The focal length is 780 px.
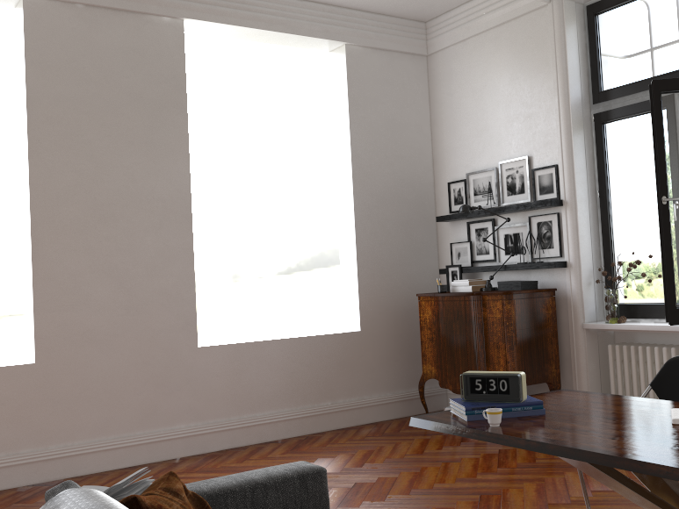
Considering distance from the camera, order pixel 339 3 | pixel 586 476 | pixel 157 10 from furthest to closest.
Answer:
pixel 339 3
pixel 157 10
pixel 586 476

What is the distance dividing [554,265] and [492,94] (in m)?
1.83

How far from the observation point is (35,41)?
598cm

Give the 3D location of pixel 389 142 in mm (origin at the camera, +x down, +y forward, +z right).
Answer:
(-1117, 7736, 500)

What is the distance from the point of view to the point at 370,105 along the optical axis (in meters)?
7.64

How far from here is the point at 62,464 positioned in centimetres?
591

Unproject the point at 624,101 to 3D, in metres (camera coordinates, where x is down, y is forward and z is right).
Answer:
(-1.27, 6.34, 2.35)

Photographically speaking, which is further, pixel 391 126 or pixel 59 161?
pixel 391 126

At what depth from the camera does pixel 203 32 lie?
23.0ft

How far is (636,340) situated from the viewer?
254 inches

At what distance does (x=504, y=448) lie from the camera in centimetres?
601

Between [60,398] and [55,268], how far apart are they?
978 mm

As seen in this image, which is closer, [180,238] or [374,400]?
[180,238]

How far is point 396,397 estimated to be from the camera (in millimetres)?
7588

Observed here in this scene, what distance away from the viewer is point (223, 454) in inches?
254

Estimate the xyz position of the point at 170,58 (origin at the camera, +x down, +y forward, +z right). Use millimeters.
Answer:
(-1647, 6556, -1412)

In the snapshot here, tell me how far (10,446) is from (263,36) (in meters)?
4.06

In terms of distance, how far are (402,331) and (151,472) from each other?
2830mm

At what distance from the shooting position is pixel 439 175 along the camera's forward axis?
26.1ft

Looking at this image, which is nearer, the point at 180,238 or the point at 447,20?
the point at 180,238

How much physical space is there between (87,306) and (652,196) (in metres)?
4.54

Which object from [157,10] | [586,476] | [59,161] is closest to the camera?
[586,476]

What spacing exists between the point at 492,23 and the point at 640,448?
539 cm
